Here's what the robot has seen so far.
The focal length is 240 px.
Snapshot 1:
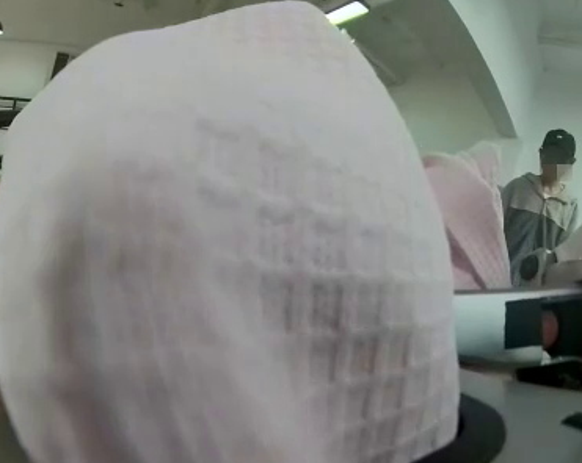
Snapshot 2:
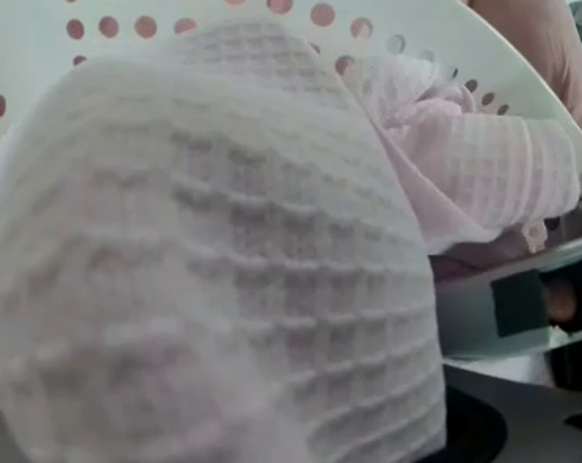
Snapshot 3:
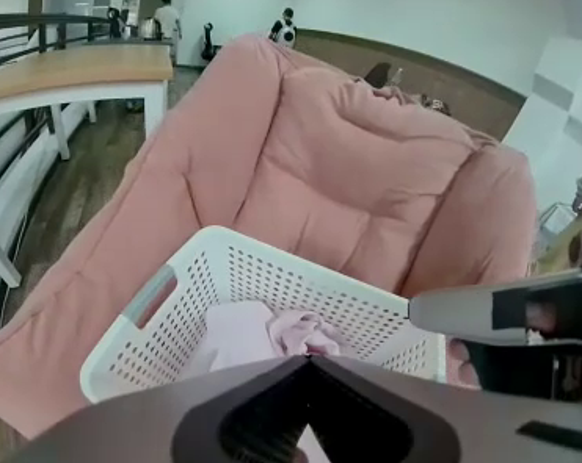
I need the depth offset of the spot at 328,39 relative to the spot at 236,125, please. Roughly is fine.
~3.1 m
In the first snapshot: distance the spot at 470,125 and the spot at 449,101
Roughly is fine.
~0.5 m
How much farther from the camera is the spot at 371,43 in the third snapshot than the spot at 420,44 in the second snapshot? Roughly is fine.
2.7 m
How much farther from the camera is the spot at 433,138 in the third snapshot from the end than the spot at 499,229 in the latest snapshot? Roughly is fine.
2.4 m
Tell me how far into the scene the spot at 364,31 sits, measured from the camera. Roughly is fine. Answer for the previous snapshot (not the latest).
~0.2 m
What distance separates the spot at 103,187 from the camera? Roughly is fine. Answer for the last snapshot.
~1.2 m
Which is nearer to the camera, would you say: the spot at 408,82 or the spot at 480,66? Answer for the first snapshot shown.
the spot at 480,66
